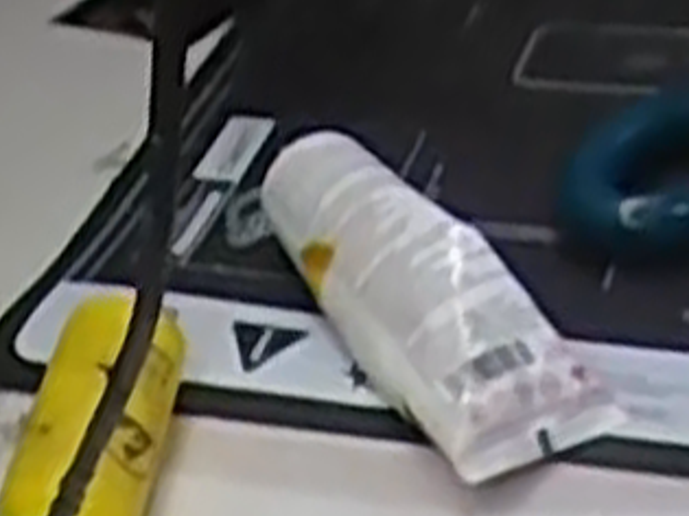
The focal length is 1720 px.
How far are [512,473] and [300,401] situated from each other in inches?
2.99

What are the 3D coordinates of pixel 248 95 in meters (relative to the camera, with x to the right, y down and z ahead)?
(-0.036, -0.062, 0.656)

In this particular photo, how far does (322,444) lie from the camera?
0.492 meters

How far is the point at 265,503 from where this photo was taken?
1.568 feet

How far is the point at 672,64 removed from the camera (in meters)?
0.669

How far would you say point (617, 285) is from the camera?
532 mm

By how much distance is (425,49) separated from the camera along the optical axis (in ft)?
2.343

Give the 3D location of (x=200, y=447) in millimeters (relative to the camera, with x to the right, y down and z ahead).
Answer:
(-42, 55, 498)

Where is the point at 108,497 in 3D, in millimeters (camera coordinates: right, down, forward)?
(-61, 62, 447)

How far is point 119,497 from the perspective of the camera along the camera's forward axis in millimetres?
450

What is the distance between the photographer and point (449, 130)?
608mm

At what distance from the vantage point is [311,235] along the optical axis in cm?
53.3

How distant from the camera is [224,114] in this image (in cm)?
65.8

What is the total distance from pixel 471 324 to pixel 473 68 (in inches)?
8.78

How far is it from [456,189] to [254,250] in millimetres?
72

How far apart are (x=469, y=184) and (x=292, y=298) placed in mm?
83
